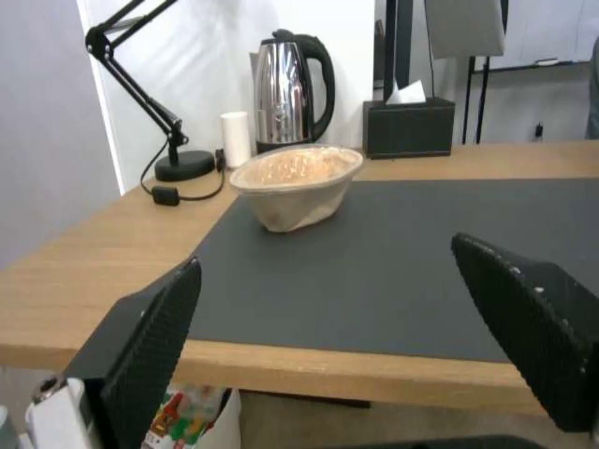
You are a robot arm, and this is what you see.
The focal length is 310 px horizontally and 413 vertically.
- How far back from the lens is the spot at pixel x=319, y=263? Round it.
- 35 centimetres.
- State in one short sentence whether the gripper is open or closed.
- The gripper is open.
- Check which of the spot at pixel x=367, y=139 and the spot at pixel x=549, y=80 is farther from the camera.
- The spot at pixel x=549, y=80.
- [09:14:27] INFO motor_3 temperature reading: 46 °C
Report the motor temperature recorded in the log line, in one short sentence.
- The recorded motor temperature is 46 °C.
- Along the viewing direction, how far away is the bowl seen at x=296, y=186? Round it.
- 37 centimetres.
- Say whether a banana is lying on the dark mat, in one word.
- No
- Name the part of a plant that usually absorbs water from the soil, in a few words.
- The roots
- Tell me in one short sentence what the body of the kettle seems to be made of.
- The kettle's body seems to be made of shiny metal.
